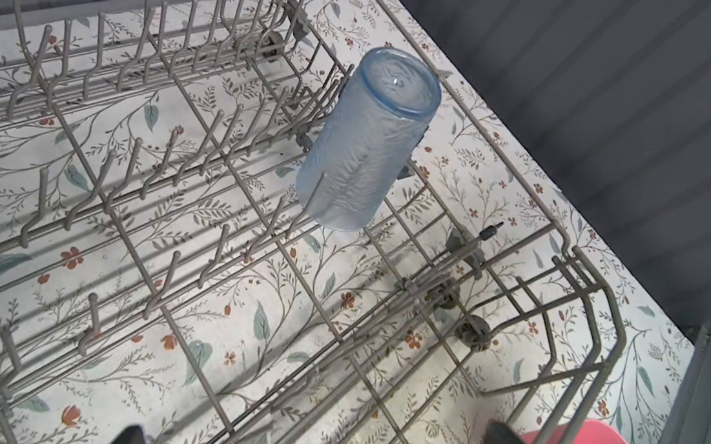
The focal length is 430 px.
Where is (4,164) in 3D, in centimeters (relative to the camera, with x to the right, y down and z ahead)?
(-29.3, -4.5, 33.3)

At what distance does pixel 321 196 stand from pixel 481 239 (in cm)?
14.6

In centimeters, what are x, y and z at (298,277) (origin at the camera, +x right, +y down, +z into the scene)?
(-5.3, 4.6, 39.2)

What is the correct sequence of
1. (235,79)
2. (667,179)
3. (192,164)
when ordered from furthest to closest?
1. (667,179)
2. (235,79)
3. (192,164)

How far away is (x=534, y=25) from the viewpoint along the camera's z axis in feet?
2.13

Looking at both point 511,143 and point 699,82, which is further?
point 511,143

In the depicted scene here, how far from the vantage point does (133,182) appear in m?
0.38

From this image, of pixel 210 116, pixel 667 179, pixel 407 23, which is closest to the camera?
pixel 210 116

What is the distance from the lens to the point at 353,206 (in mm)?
379

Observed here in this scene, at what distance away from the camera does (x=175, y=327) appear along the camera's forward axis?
0.33 metres

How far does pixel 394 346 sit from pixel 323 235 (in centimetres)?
12.3

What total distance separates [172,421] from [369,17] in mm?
580

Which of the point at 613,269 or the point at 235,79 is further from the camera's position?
the point at 613,269

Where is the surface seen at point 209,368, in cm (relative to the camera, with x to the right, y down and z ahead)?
(-11.8, 10.9, 34.3)

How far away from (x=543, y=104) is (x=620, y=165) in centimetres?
13.3

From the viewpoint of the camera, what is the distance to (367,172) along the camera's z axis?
1.137ft

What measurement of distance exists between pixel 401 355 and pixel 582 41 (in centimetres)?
48.1

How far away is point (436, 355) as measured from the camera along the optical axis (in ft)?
1.47

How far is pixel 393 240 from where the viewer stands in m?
0.49

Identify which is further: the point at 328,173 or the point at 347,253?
the point at 347,253

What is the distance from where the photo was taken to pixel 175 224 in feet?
1.25

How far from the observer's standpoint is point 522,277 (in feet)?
1.81

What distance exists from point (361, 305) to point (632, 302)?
1.345 feet
